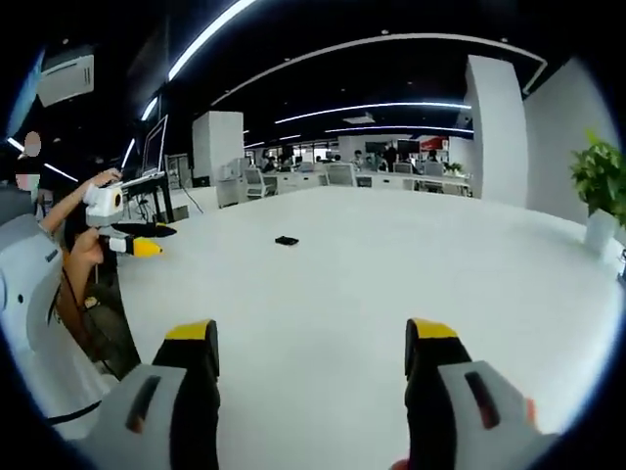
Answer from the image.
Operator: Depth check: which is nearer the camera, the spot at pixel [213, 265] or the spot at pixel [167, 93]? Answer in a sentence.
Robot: It looks like the spot at pixel [213, 265] is nearer.
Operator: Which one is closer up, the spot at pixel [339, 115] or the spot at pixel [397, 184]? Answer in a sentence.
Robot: The spot at pixel [397, 184] sits closer.
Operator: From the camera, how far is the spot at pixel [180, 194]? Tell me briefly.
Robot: Somewhere near 5.9 ft.
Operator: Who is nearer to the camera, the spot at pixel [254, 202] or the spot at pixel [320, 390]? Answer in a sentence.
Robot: That's the spot at pixel [320, 390].
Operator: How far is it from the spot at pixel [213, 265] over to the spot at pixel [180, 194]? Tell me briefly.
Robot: Straight line: 6.6 ft.
